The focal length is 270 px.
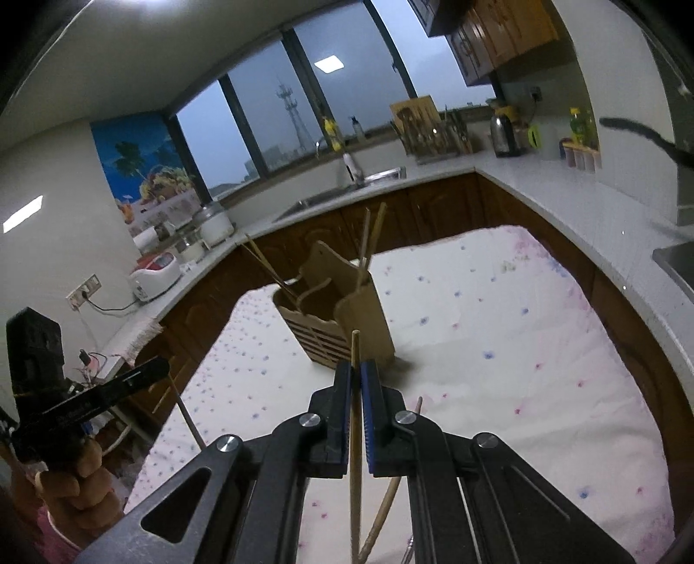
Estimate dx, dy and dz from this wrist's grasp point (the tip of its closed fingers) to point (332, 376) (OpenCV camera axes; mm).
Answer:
(-32, 84, 272)

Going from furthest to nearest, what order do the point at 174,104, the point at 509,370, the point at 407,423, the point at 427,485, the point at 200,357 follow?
the point at 174,104 > the point at 200,357 > the point at 509,370 > the point at 407,423 > the point at 427,485

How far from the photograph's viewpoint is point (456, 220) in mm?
1247

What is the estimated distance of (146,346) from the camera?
87.2 cm

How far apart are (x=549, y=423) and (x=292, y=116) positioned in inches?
87.01

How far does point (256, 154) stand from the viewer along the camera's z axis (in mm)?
1864

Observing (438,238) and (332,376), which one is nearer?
(332,376)

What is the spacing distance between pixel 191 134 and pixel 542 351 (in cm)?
277.6

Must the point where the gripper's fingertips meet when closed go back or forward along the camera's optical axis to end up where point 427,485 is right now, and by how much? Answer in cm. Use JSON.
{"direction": "back", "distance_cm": 8.2}

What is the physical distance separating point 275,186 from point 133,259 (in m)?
1.171

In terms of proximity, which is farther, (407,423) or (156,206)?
(156,206)

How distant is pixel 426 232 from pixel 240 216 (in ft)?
5.110

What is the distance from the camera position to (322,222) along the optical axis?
1380 mm

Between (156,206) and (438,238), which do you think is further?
(156,206)

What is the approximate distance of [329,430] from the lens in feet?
0.235

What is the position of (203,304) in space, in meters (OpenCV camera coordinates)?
(-0.773, 0.036, 1.236)

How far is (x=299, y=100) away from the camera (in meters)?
1.588

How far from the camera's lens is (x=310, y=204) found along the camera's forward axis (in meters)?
1.632

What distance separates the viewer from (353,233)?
4.544 feet

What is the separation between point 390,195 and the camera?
1.239 m

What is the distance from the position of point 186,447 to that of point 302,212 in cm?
129.1

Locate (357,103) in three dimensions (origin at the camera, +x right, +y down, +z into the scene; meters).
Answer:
(0.035, -1.399, 1.552)

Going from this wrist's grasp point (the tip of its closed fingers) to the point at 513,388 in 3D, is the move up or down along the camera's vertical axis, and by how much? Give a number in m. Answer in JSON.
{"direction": "down", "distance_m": 0.071}

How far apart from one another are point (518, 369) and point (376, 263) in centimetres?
42.1

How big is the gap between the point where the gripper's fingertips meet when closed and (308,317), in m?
0.222

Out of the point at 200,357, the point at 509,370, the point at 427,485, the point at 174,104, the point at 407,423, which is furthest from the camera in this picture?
the point at 174,104

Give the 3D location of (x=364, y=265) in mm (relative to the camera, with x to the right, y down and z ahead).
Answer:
(14, -38, 308)
